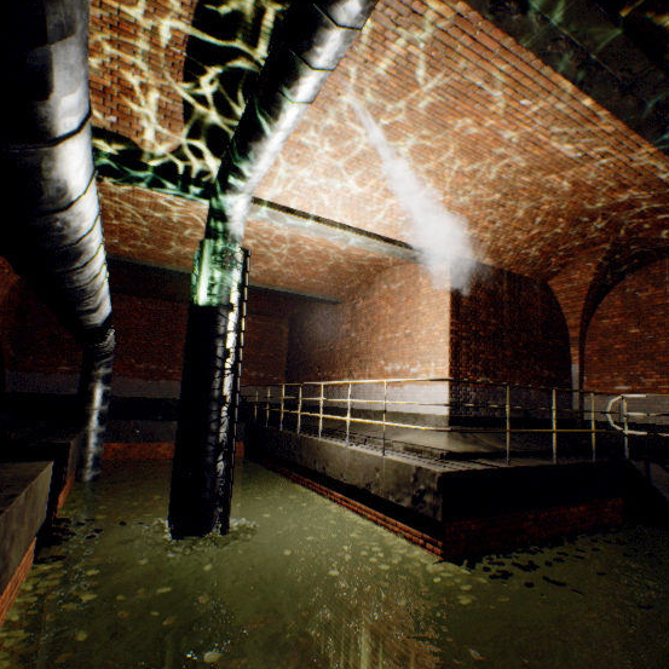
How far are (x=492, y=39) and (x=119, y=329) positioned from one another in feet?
47.7

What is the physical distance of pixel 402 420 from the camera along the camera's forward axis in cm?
964

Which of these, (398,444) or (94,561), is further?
(94,561)

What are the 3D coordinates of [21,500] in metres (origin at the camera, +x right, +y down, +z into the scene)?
(-2.62, 1.39, 3.26)

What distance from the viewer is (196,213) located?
8.47 metres

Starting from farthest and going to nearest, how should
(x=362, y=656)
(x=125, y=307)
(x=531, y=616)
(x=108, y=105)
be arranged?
(x=125, y=307)
(x=362, y=656)
(x=531, y=616)
(x=108, y=105)

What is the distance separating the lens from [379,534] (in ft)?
21.2

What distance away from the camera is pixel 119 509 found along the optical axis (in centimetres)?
1187

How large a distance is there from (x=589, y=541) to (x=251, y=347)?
1337 centimetres

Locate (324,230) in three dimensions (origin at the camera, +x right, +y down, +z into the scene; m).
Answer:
(-0.18, -2.08, 7.90)

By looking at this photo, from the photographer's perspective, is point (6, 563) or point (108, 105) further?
point (108, 105)

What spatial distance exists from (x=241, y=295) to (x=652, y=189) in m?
6.97

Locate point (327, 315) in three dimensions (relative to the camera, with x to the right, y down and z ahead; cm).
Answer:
(-25, -69, 1441)

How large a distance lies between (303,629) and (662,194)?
11.1 m

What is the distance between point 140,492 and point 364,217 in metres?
10.9

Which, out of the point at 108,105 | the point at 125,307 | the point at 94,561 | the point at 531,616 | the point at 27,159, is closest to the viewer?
the point at 27,159

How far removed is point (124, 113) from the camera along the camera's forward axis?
17.9 feet

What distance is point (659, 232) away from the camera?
8.02m

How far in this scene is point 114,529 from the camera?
11750 millimetres

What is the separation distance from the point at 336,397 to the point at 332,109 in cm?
920

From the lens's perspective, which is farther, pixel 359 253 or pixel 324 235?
pixel 359 253

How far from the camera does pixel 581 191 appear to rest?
6.79 meters

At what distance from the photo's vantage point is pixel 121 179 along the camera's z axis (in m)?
6.50
